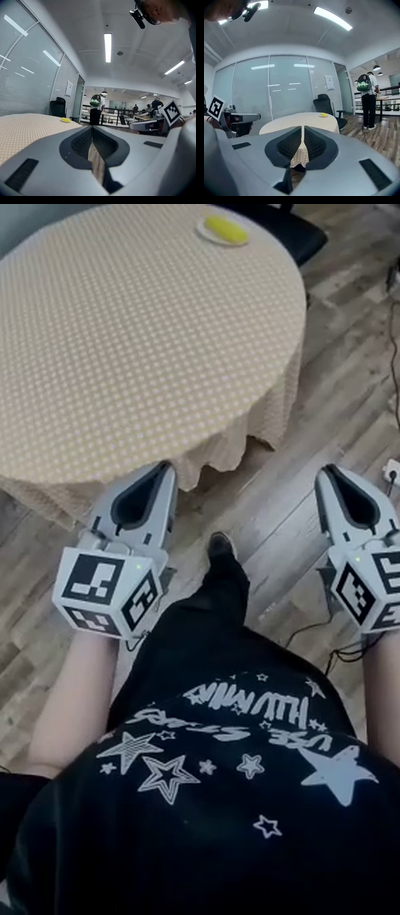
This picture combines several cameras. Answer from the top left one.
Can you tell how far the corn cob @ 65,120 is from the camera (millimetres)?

It's about 721 mm away.

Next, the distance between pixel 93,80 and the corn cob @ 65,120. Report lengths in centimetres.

Close to 291.3 cm.

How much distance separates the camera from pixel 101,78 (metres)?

Around 3.269 m.

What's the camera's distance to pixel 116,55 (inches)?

Pixel 116,55 sits about 86.3 in away.

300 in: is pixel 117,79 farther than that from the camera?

Nope.

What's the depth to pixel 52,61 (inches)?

Looks like 37.7 in.

